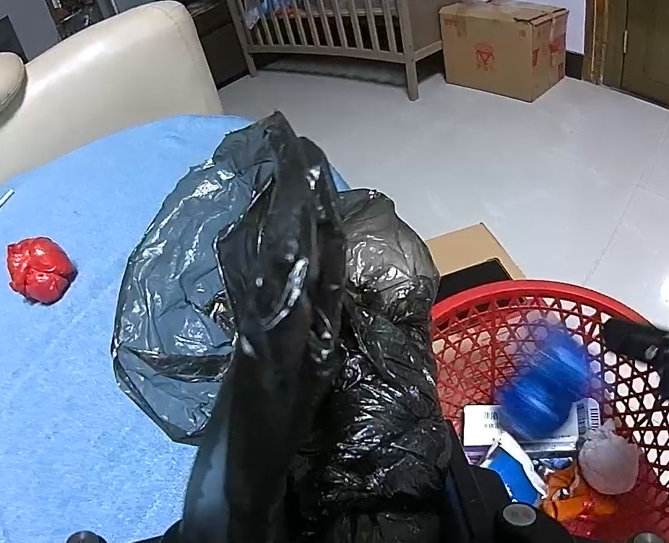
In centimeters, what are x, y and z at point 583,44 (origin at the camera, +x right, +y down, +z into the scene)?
(116.8, -114.1, 170.4)

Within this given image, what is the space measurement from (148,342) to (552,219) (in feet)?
4.19

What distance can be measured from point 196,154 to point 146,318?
428mm

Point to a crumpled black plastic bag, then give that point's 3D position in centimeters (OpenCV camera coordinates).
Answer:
[290,329], at (-0.7, 0.9, 7.0)

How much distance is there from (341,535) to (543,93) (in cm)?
211.0

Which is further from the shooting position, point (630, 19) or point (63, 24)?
point (63, 24)

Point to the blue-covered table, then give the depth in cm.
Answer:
(0,401), 28.6 cm

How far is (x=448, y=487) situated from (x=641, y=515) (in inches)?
10.05

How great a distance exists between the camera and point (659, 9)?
4.314 feet

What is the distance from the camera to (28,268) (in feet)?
1.13

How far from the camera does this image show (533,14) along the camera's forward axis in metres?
1.55

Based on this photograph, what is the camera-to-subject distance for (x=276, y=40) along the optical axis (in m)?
2.25

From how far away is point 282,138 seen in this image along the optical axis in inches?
3.94

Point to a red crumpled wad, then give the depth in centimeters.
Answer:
[40, 269], 34.5 centimeters

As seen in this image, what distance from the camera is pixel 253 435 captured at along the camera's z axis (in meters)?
0.07

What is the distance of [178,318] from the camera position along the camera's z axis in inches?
3.98

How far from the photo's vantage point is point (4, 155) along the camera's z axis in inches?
25.20

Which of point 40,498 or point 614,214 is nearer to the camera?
point 40,498

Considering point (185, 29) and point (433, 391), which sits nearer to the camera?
point (433, 391)

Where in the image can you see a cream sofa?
(0,113)

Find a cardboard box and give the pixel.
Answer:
[503, 48]

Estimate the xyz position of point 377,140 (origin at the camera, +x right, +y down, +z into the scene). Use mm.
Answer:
(161, -510, 1666)
